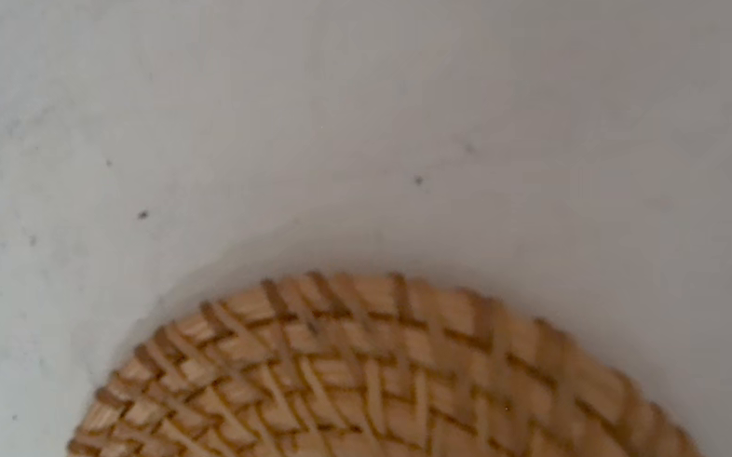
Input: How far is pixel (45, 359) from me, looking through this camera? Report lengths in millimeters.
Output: 98 millimeters
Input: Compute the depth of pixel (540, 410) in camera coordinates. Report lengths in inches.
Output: 3 inches
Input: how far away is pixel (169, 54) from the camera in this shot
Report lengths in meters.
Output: 0.09 meters
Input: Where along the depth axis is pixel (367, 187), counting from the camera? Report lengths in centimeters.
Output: 9 centimeters
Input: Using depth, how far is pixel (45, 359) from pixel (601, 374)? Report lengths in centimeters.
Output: 9 centimeters
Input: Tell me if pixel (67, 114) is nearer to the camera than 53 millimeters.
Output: no
